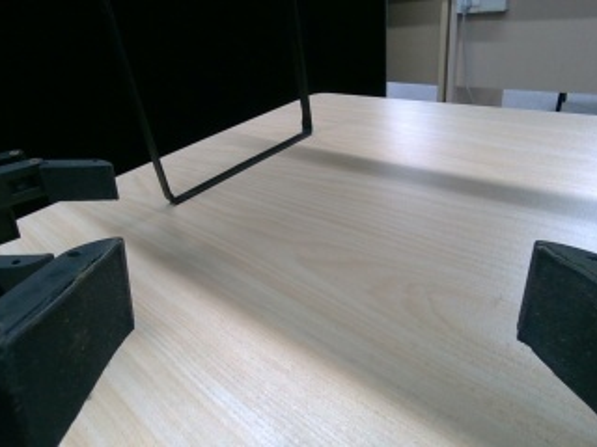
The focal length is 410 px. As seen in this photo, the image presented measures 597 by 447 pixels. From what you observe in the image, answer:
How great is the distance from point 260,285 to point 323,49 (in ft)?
3.881

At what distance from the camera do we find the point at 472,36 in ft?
5.015

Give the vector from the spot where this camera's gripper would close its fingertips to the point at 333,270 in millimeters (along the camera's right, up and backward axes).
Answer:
(17, -24, -150)

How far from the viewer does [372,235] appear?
292 millimetres

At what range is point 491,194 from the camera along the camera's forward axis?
319 mm

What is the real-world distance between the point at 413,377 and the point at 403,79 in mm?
1801

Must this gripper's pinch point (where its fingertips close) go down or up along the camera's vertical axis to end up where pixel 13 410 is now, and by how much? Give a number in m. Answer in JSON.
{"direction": "down", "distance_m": 0.020}

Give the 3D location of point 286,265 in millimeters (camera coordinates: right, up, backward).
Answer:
(-8, -28, -274)

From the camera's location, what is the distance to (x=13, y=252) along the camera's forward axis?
33.5 centimetres

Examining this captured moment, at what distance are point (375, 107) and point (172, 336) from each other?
1.402 feet

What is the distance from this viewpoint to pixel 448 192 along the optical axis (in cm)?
32.9

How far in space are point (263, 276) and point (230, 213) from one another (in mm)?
99

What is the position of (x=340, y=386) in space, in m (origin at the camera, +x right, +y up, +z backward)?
(0.019, -0.076, -0.190)

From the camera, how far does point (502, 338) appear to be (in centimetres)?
20.2

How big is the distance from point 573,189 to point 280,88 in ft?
3.525

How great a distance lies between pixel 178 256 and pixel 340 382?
16.3 cm

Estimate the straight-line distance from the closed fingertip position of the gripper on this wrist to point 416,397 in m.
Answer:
0.109

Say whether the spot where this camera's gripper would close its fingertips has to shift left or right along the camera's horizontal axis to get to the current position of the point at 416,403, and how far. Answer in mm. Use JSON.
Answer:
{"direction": "right", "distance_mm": 47}

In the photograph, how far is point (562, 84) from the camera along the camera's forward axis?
1414 mm

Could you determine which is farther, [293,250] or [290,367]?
[293,250]

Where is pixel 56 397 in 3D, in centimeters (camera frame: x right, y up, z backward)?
(-4.0, -2.9, -6.5)

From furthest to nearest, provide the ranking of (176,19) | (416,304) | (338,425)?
(176,19)
(416,304)
(338,425)

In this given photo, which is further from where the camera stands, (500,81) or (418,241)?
(500,81)

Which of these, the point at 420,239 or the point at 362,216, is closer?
the point at 420,239

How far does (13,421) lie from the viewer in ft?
0.186

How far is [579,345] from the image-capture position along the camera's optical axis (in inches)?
3.04

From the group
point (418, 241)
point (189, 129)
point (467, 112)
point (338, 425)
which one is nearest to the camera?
point (338, 425)
